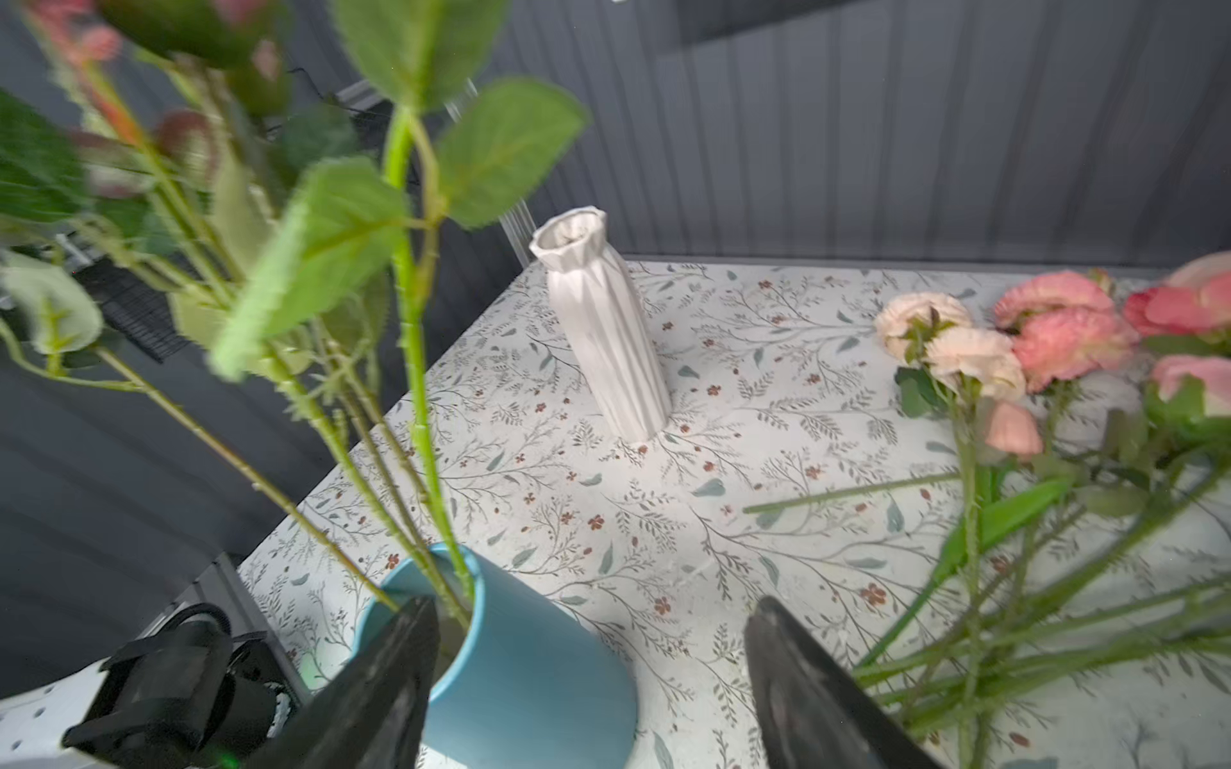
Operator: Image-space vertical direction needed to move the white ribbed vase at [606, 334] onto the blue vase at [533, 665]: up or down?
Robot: Down
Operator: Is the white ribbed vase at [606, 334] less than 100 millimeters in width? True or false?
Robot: True
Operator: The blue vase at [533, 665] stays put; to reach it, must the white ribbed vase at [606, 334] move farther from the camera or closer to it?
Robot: Closer
